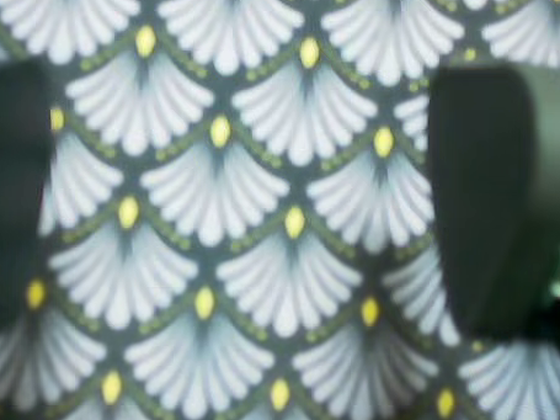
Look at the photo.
Operator: Which is the closer of the two, the point at [508, 207] or the point at [27, 10]?
Robot: The point at [508, 207].
Operator: Which is the closer of the two, the point at [293, 46] or the point at [454, 203]?
Robot: The point at [454, 203].
Operator: Camera distance of the point at [353, 52] in inches? A rough figure will do.
Robot: 6 inches.
